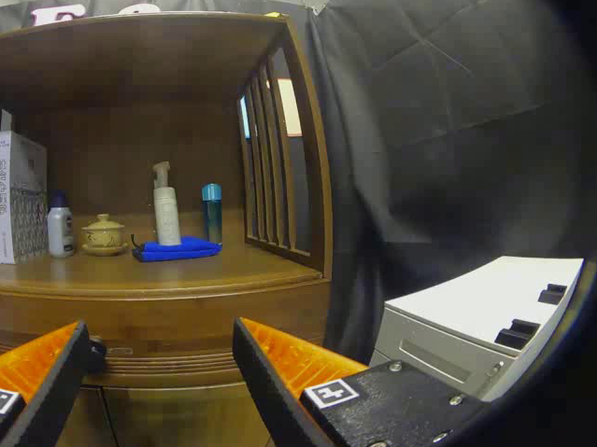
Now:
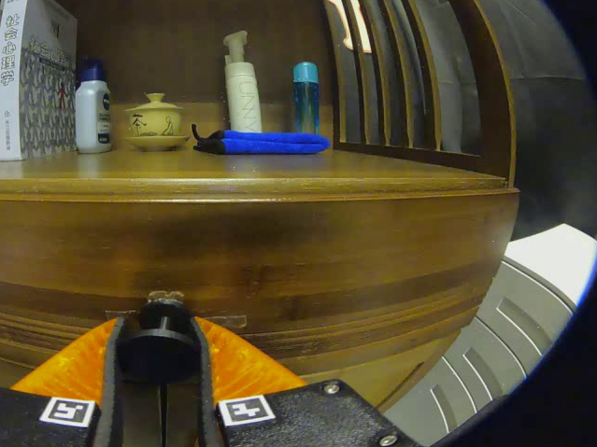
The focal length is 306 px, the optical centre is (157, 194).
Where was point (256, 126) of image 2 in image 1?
[175, 235]
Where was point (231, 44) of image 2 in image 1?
[158, 171]
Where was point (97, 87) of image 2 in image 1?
[62, 212]
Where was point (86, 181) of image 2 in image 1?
[55, 285]
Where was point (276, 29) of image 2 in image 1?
[199, 141]
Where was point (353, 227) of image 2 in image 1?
[186, 311]
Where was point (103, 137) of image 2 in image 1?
[67, 247]
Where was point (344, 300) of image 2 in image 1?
[192, 347]
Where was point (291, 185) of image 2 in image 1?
[152, 292]
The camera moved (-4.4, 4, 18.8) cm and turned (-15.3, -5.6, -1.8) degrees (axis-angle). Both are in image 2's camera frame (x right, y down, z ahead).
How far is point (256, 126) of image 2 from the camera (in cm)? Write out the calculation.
Match in image 1: (175, 235)
Lens distortion: too large to triangulate
Estimated depth ≈ 38.7 cm
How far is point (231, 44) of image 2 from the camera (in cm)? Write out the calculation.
Match in image 1: (158, 171)
Lens distortion: too large to triangulate
Estimated depth ≈ 38.9 cm
